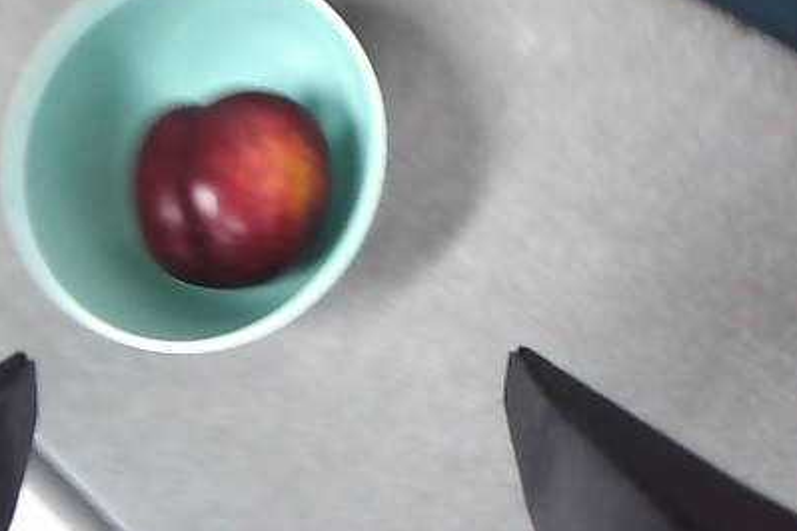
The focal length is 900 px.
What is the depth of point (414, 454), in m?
0.286
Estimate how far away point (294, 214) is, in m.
0.269
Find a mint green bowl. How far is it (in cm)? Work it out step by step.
Pixel: (182, 28)
Edges: (2, 154), (384, 154)
Apparent size = 384 − 2 = 382 px
Physical size ≈ 12.2 cm
Depth = focal length × physical size / apparent size = 900 × 12.2 / 382 = 28.7 cm
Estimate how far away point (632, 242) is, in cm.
28.0
